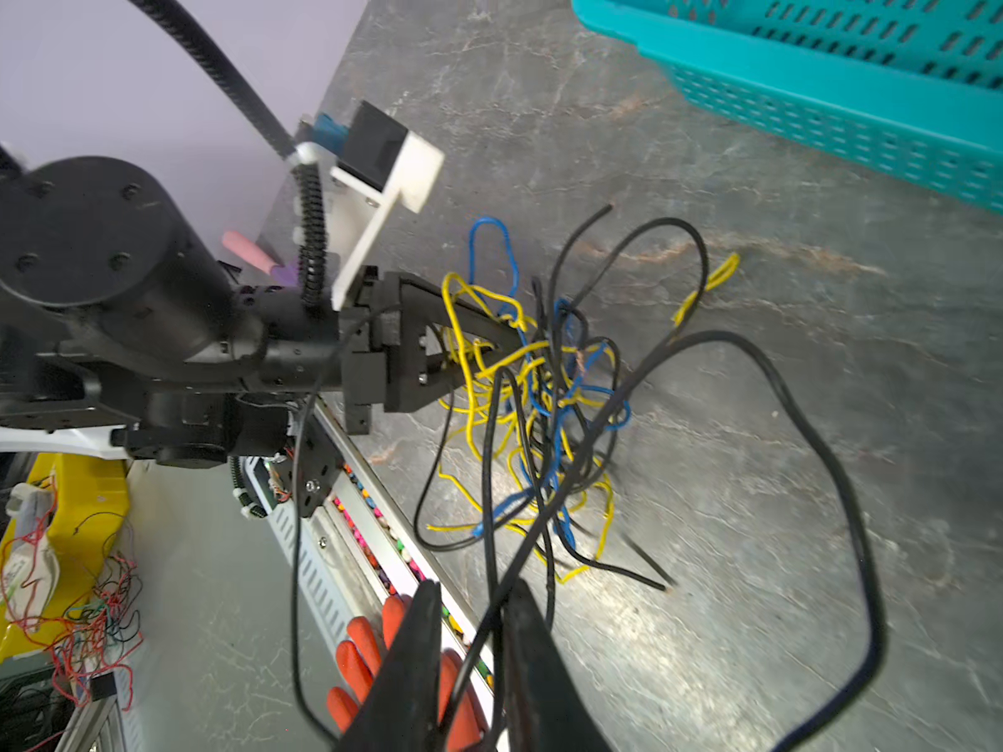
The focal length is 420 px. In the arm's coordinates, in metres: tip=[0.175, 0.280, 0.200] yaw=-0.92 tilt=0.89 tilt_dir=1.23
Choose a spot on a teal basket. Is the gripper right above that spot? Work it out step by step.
Teal basket: pixel (921, 87)
Spot straight below the gripper: (646, 519)
Error right in the picture ≈ 0.117 m
Error up in the picture ≈ 0.135 m
Picture right, in the arm's axes = (cos(yaw), sin(yaw)) = (cos(-0.92), sin(-0.92)) = (0.606, -0.796)
Picture up, in the arm's axes = (-sin(yaw), cos(yaw)) = (0.796, 0.606)
Move = error right · picture right + error up · picture up = 0.117 · (0.606, -0.796) + 0.135 · (0.796, 0.606) = (0.178, -0.011) m
New position = tip + move = (0.175, 0.280) + (0.178, -0.011) = (0.353, 0.269) m
Distance to move = √(0.178² + (-0.011)²) = 0.178 m
Lined up (within 0.02 m)? 0.178 ≥ 0.02, so no
